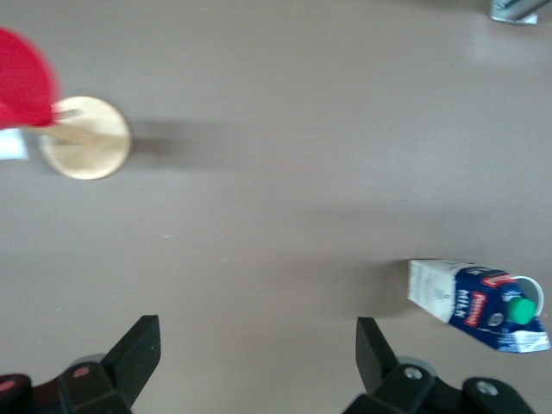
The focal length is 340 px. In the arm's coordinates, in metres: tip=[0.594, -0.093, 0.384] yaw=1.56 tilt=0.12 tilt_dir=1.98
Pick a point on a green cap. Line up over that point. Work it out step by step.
Green cap: at (522, 308)
Going straight down, the gripper lands at: (247, 239)
Offset right in the image ≈ 0.321 m
Offset up in the image ≈ -0.071 m
Image right, in the arm's axes = (cos(yaw), sin(yaw)) = (cos(1.56), sin(1.56)) = (0.011, 1.000)
Image up, in the arm's axes = (-sin(yaw), cos(yaw)) = (-1.000, 0.011)
Move = offset right · image right + offset up · image up = 0.321 · (0.011, 1.000) + (-0.071) · (-1.000, 0.011) = (0.075, 0.320) m
Goal = tip + move = (0.594, -0.093) + (0.075, 0.320) = (0.669, 0.227) m
Length of the move = √(0.075² + 0.320²) = 0.329 m
Lined up to begin with (within 0.02 m)? 0.329 ≥ 0.02, so no
